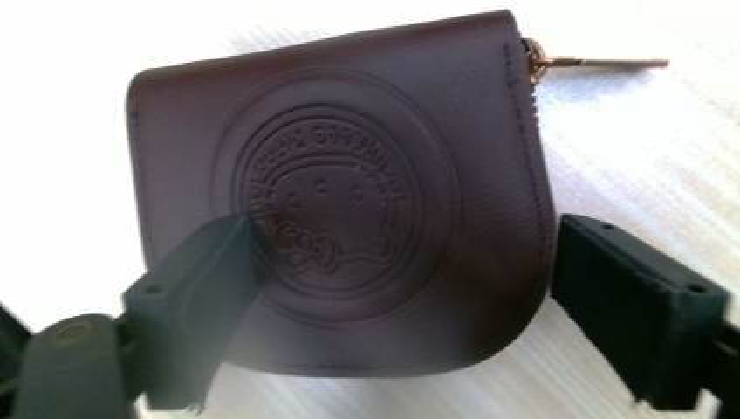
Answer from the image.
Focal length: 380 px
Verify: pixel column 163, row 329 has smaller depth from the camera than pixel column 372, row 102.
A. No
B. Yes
B. Yes

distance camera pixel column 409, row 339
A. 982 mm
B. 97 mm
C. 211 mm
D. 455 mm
B. 97 mm

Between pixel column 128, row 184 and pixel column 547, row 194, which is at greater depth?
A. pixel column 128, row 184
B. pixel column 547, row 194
A. pixel column 128, row 184

